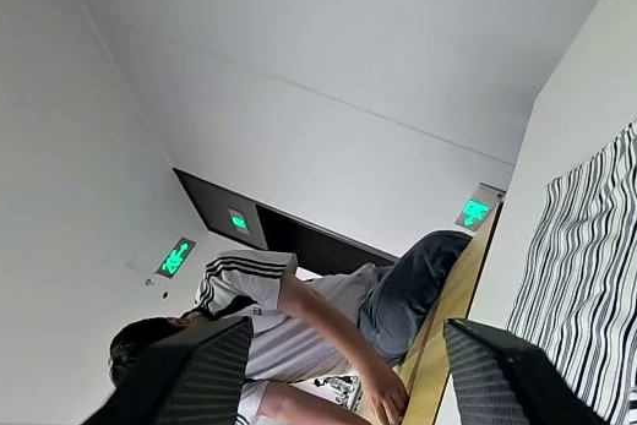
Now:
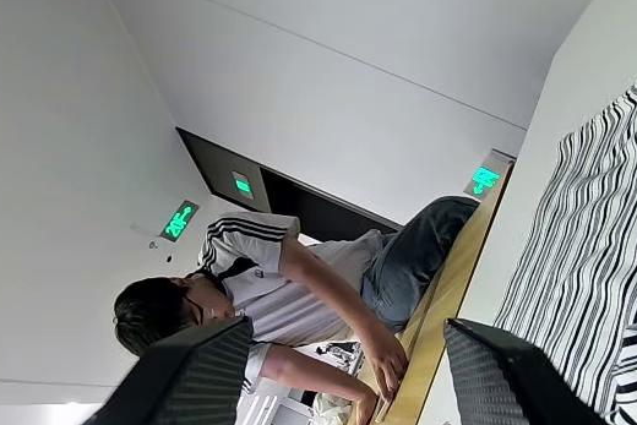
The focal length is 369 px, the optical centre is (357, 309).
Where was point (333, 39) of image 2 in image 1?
[325, 86]
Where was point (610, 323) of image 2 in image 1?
[613, 372]
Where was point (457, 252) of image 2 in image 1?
[452, 286]
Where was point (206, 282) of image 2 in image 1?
[203, 320]
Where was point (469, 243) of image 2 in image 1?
[464, 276]
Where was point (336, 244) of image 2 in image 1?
[333, 278]
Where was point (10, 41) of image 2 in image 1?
[11, 90]
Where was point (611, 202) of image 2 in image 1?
[603, 248]
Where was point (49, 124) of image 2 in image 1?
[48, 168]
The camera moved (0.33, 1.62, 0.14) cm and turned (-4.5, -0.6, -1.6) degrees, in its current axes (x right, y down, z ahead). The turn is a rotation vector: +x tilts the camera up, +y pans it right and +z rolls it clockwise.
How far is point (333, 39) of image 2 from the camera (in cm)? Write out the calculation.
Same point in image 1: (325, 86)
Lens distortion: small
Without the rotation = (325, 86) rotated by (4.5, 0.6, 1.6) degrees = (334, 44)
Parallax in y = 44 - 39 = 5 px, too small to triangulate
Depth: about 140.6 cm
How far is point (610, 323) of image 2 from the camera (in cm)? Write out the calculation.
Same point in image 1: (613, 372)
Lens distortion: small
Without the rotation = (613, 372) rotated by (4.5, 0.6, 1.6) degrees = (614, 350)
Parallax in y = 350 - 323 = 27 px
Pixels from centre = 350 - 309 = 41 px
Depth = (focal length * move down - pixels from centre * move ahead) / parallax = (369 * 1.62 - 41 * 0.14) / 27 = (597.78 - 5.74) / 27 = 592.04 / 27 = 21.9 cm
